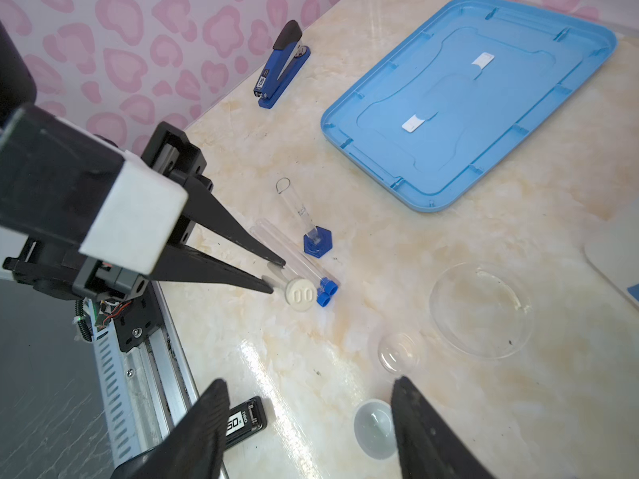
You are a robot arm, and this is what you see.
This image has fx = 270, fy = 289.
Is it more than 600 millimeters from the camera to the tiny pale cup @ (376, 427)?
Nope.
From where the camera sits, does pixel (341, 399) lie nearer than pixel (510, 169)?
Yep.
Determine whether pixel (496, 385) or pixel (330, 325) is closer to the camera.
pixel (496, 385)
Estimate the distance between the camera and pixel (285, 313). (Unit: millimeters) Just the number.
343
Ranking pixel (320, 295) and pixel (8, 50) by distance from the camera, which comes out farther?
pixel (320, 295)
how far pixel (285, 313) from the tiny pale cup @ (376, 427)
(Unit: millimeters) Just the number.
151
